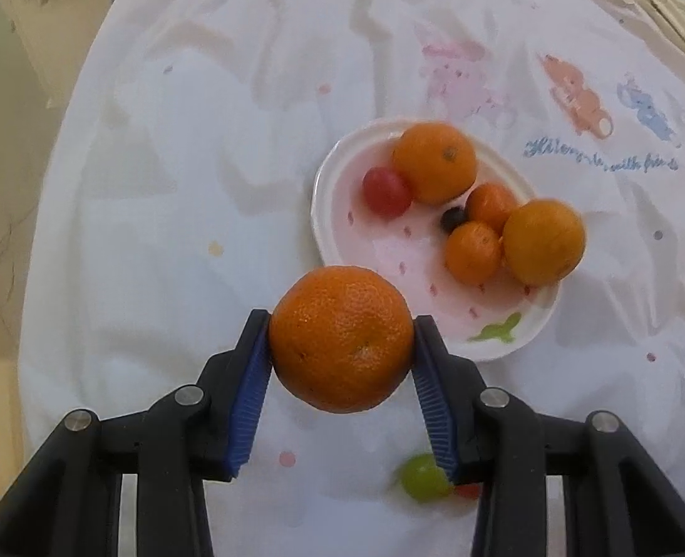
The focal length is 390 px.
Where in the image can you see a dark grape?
[453, 218]

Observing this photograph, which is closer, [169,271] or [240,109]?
[169,271]

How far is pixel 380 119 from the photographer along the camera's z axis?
28.1 cm

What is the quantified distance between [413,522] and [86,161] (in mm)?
337

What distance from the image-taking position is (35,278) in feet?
0.736

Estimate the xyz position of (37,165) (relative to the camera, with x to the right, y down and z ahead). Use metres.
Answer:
(-0.805, -0.263, 0.749)

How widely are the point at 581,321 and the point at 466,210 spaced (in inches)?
5.14

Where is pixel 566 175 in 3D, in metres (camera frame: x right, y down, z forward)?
(0.211, -0.089, 0.308)

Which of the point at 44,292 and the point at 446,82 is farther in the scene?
the point at 446,82

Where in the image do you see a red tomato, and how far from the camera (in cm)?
(385, 191), 26.0 cm

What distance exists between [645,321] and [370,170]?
0.290 metres

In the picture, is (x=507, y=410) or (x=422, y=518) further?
(x=422, y=518)

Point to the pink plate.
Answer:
[382,262]

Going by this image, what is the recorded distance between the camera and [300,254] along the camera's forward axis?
23.8cm

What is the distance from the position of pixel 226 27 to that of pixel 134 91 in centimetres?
11.1

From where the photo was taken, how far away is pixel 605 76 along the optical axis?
0.399 metres

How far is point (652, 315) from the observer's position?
280 mm

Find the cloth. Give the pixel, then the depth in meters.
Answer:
(275, 74), 0.299 meters

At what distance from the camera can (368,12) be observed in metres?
0.353

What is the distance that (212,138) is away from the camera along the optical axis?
25.4cm

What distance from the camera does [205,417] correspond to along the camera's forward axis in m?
0.076
